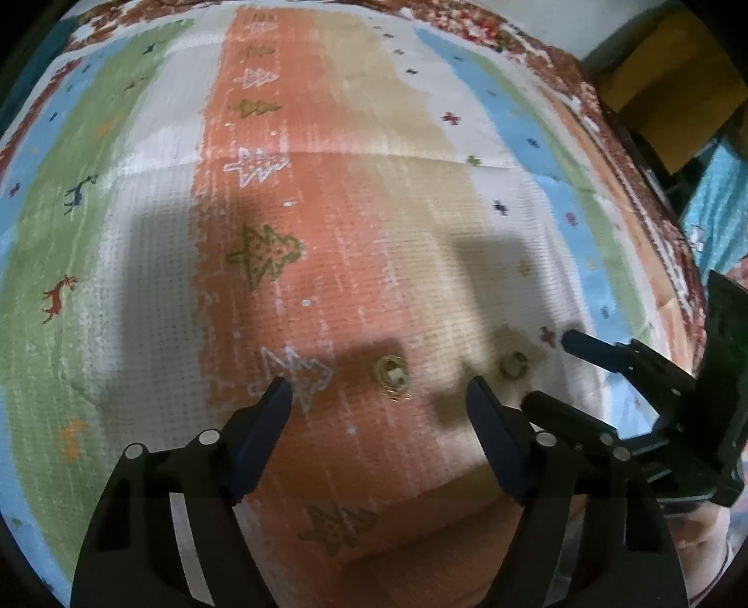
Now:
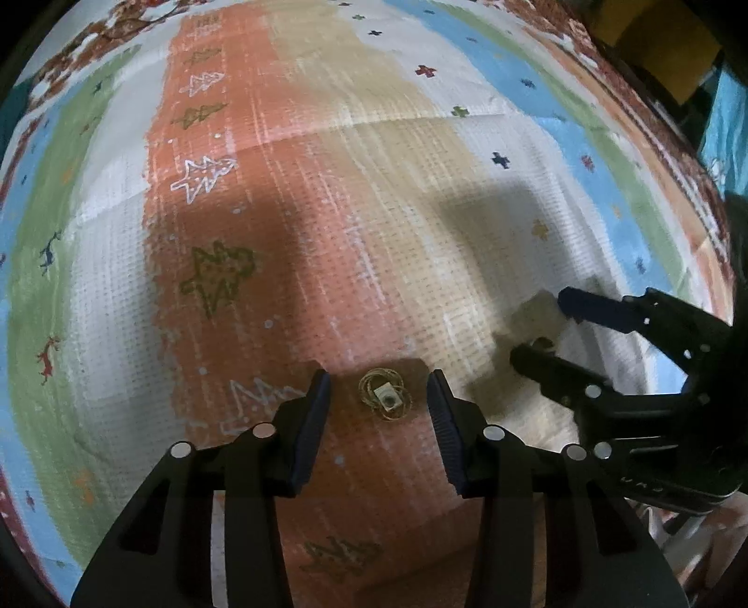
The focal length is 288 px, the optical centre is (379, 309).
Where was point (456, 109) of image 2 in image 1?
[471, 158]
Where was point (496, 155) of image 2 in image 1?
[497, 202]
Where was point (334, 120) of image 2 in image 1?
[373, 147]
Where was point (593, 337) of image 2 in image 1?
[561, 363]
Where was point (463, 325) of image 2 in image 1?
[459, 332]
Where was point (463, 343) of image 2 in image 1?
[459, 346]
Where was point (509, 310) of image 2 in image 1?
[494, 327]
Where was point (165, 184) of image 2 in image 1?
[218, 163]
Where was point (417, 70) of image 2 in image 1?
[444, 117]
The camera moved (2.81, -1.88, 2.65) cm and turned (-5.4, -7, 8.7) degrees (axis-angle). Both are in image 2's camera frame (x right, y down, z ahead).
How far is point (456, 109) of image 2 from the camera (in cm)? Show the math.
Match in image 1: (471, 158)
Lens distortion: too large to triangulate
Depth ≈ 18.1 cm
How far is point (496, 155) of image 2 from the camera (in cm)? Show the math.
Match in image 1: (497, 202)
Lens distortion: too large to triangulate
Depth ≈ 17.3 cm
